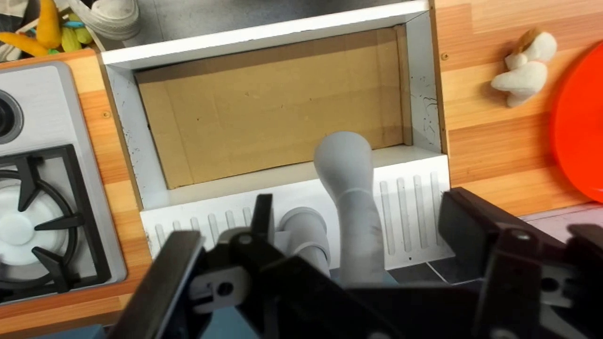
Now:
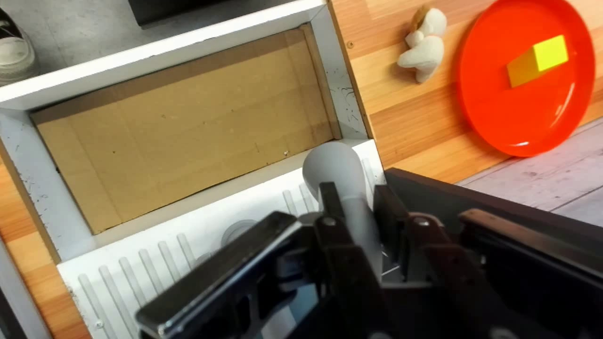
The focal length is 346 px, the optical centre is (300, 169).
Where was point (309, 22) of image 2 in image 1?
[404, 24]
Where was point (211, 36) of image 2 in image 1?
[308, 29]
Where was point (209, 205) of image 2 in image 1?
[276, 188]
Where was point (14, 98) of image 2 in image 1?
[126, 60]
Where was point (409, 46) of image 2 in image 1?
[508, 67]
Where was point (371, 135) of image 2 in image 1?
[445, 151]
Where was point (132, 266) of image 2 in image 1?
[200, 226]
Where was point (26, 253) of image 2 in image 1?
[118, 196]
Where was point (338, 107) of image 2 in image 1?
[415, 113]
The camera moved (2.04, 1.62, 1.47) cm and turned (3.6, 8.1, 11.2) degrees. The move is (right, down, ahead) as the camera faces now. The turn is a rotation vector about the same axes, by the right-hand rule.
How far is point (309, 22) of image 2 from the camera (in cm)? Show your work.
In image 1: (404, 24)
Lens distortion: small
Without the rotation = (404, 24) rotated by (-3.6, -8.1, -11.2) degrees = (325, 40)
Disparity in y = 40 - 22 = 18 px
Pixels from centre = 40 - 169 = -129 px
Depth = (focal length * move down - pixels from centre * move ahead) / disparity = (346 * 1.62 - (-129) * 1.47) / 18 = (560.52 - (-189.63)) / 18 = 750.15 / 18 = 41.7 cm
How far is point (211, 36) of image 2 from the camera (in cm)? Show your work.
In image 1: (308, 29)
Lens distortion: small
Without the rotation = (308, 29) rotated by (-3.6, -8.1, -11.2) degrees = (234, 58)
Disparity in x = 234 - 211 = 23 px
Pixels from centre = 234 - 300 = -66 px
Depth = (focal length * move right - pixels from centre * move ahead) / disparity = (346 * 2.04 - (-66) * 1.47) / 23 = (705.84 - (-97.02)) / 23 = 802.86 / 23 = 34.9 cm
